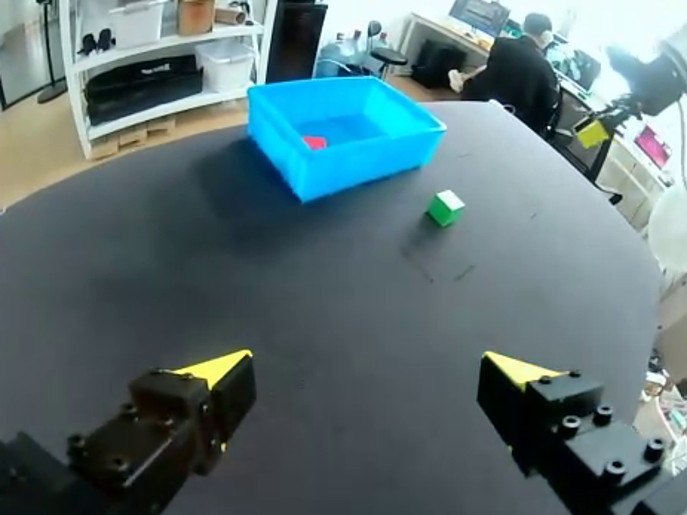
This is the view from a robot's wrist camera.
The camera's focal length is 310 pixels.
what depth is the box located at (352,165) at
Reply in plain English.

The depth is 34.0 cm.

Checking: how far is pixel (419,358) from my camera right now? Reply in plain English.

About 26.1 cm.

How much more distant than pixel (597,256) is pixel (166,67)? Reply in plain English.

My estimate is 91.4 cm.

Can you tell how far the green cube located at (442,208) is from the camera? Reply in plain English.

Somewhere near 35.7 cm.

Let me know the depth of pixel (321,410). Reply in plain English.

Pixel (321,410) sits about 21.8 cm away.

